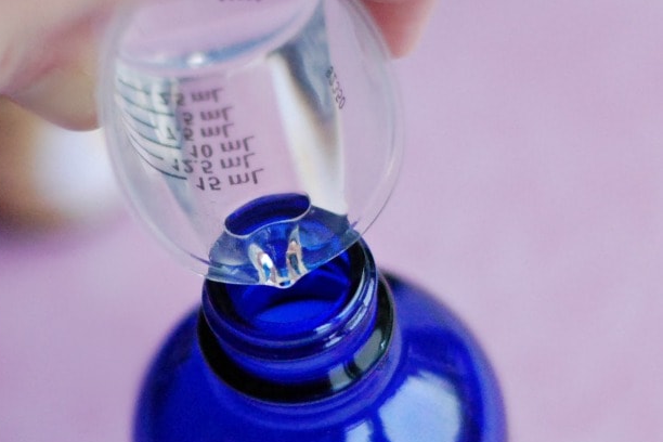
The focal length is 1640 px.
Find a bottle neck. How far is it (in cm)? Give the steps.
Position in the image: (298, 330)
Endpoints: (203, 352), (391, 307)
Size in pixels = sqrt((391 - 203)^2 + (352 - 307)^2) = 193 px
Physical size ≈ 2.6 cm
Depth = focal length * physical size / size in pixels = 1640 * 2.6 / 193 = 22.1 cm
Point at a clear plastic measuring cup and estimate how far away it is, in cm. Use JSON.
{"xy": [252, 125], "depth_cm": 20.8}
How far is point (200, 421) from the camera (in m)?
0.238
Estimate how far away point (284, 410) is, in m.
0.226
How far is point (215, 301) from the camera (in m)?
0.222
